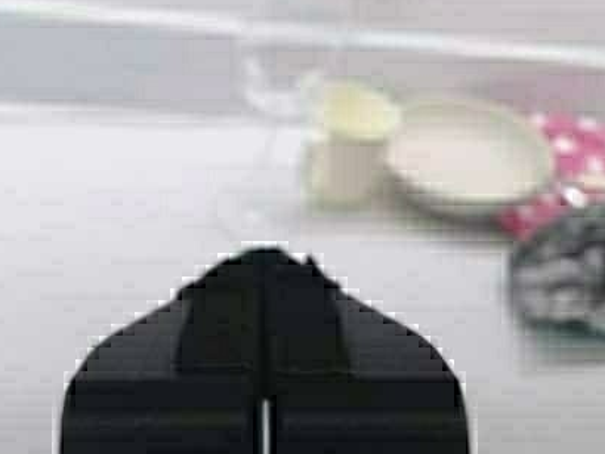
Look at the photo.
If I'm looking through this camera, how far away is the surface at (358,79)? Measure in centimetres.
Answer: 90.4 cm
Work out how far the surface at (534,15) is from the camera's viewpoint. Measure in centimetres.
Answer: 91.1 cm
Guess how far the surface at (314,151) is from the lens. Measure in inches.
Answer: 31.0 in
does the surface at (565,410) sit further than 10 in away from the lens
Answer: yes
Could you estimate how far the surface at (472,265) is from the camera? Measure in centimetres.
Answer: 81.9 cm
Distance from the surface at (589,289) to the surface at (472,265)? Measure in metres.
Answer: 0.095 m
